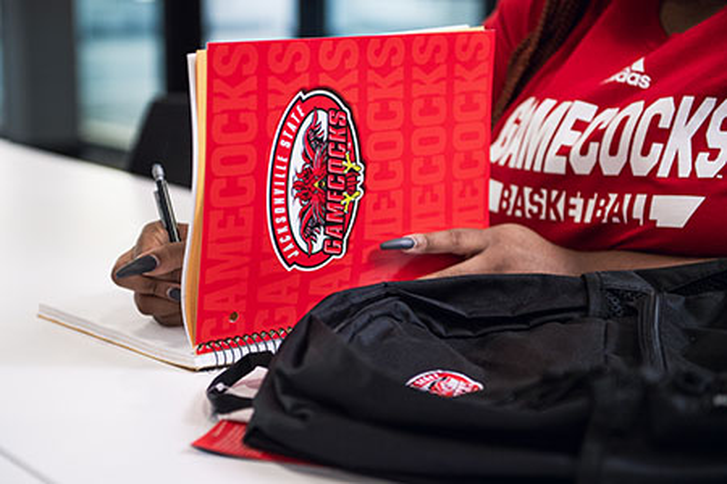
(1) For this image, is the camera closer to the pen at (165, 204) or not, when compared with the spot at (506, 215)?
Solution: yes
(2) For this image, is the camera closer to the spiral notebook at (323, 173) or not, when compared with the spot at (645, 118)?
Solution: yes
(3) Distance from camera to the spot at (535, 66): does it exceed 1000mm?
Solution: yes
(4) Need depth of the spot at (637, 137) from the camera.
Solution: The depth is 137.5cm.
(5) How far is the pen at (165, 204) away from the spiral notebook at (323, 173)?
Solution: Around 14.4cm.
